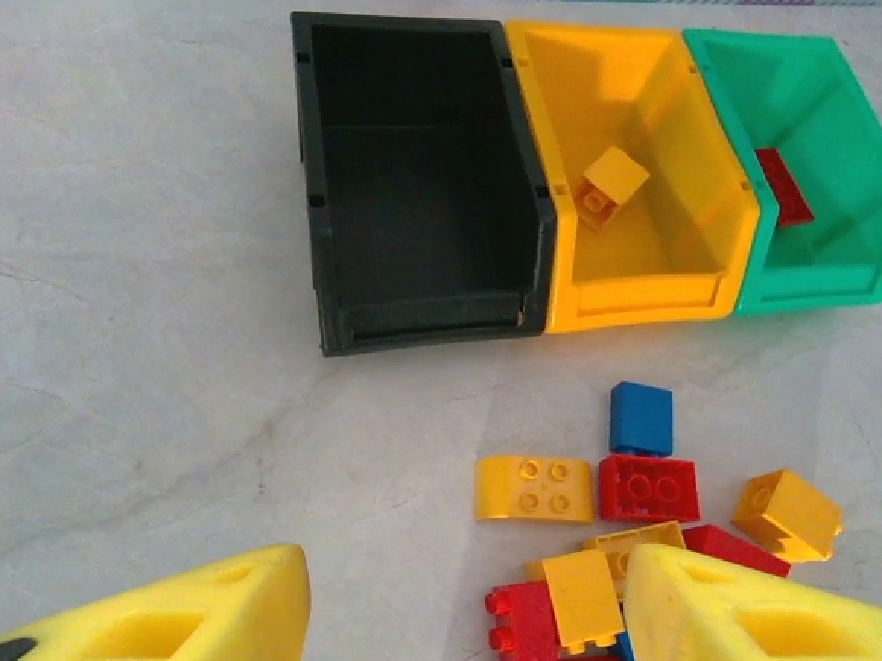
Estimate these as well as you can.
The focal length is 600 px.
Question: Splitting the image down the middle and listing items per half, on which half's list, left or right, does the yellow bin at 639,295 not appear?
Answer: Left.

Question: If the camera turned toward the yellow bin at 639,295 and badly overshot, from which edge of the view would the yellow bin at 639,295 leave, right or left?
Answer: Left.

